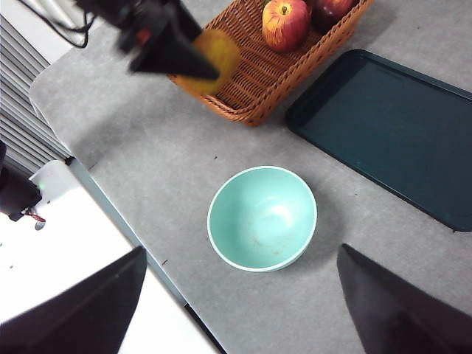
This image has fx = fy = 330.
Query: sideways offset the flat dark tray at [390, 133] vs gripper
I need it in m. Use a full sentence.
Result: The off-center distance of the flat dark tray at [390, 133] from the gripper centerline is 0.184 meters right.
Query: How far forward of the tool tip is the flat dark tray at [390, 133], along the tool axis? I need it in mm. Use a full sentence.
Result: Projected onto the approach axis, the distance from the fingertips to the flat dark tray at [390, 133] comes to 300 millimeters.
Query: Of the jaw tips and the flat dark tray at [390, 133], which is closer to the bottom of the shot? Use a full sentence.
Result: The jaw tips are closer to the bottom edge than the flat dark tray at [390, 133].
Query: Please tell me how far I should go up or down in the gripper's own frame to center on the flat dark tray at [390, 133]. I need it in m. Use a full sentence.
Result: The up/down offset of the flat dark tray at [390, 133] from the tool axis, in the gripper's own frame, is 0.028 meters down.
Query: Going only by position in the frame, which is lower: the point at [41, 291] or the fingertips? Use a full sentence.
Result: In the frame, the point at [41, 291] appears lower than the fingertips.
